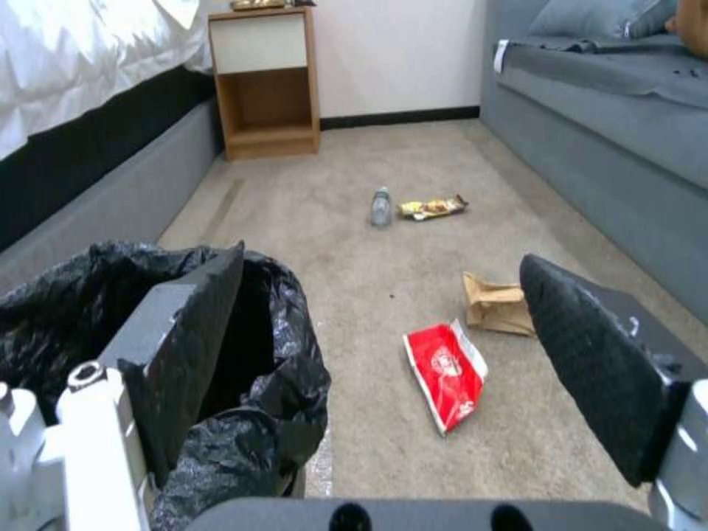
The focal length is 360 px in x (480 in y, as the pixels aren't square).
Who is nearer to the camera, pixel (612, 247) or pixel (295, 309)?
Pixel (295, 309)
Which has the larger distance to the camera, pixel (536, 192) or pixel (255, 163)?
Pixel (255, 163)
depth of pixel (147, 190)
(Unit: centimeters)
About 101.6 centimeters
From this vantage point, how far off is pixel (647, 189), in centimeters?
About 76.0 centimeters
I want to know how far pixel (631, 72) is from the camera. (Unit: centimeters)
About 79.8 centimeters
